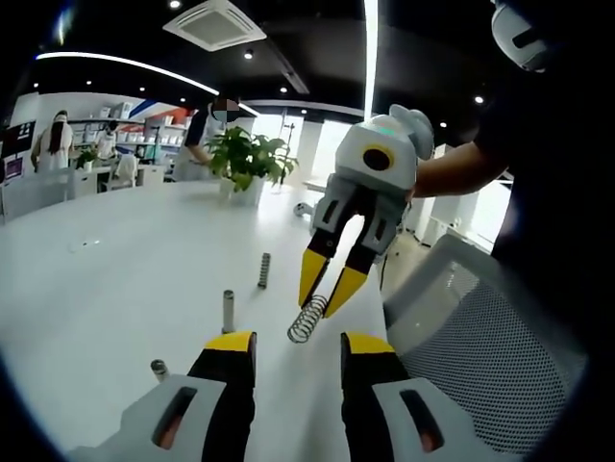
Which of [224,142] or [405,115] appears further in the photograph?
[224,142]

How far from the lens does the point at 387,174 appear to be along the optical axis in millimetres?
158

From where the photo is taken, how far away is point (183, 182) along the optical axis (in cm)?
115.7

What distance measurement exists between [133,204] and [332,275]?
0.736 m

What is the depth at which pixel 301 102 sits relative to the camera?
158.53 inches

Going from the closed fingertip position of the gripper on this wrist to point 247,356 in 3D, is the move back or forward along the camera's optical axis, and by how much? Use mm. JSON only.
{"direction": "back", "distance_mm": 37}

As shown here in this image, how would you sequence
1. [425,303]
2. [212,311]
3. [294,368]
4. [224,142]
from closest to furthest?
[294,368]
[212,311]
[425,303]
[224,142]

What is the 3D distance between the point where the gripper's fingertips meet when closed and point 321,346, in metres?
0.121

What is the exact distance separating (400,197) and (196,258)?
1.123 ft

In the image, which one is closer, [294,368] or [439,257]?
[294,368]

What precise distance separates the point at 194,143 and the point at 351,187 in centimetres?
137.9

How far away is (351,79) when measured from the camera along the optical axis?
2887 millimetres

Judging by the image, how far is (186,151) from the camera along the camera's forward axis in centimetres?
120.2

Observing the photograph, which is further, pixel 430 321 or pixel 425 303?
pixel 425 303

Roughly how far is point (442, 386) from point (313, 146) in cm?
496.0

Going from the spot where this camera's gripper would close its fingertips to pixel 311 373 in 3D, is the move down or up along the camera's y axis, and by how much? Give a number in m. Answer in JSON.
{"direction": "down", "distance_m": 0.079}

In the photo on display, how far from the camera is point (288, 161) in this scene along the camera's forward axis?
2.762ft

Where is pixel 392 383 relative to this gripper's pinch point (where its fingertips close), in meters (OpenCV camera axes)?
(0.031, -0.003, -0.058)

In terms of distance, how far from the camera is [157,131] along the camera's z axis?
2.537m

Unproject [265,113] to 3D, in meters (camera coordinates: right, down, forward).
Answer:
(-0.992, -3.400, 4.685)

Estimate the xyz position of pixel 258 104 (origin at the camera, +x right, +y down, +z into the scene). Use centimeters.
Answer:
(-114.5, -346.8, 433.3)

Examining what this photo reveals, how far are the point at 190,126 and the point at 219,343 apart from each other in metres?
1.549

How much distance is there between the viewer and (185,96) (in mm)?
3511

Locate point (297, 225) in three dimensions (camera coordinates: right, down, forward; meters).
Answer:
(-0.017, -0.044, 0.687)

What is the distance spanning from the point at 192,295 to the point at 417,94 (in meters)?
4.186

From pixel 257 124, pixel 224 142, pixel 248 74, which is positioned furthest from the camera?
pixel 257 124

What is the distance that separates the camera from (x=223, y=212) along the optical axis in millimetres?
665
